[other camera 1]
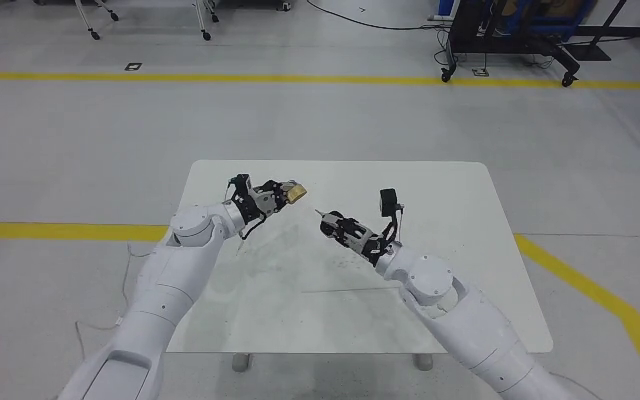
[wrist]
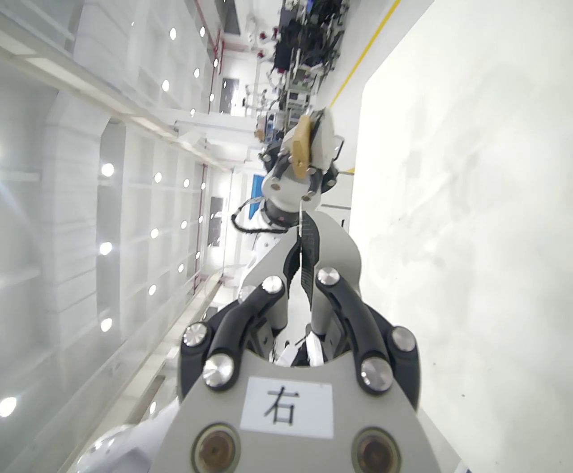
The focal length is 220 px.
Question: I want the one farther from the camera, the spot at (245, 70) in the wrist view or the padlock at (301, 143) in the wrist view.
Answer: The spot at (245, 70) in the wrist view

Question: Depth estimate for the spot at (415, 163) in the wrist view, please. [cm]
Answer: 32.9 cm

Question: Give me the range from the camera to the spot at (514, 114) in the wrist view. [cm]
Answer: 18.3 cm

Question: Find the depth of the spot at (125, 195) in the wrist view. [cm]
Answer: 355.0 cm

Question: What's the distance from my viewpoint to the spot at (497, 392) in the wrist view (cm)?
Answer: 17.6 cm

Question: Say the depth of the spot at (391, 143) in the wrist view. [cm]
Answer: 40.2 cm

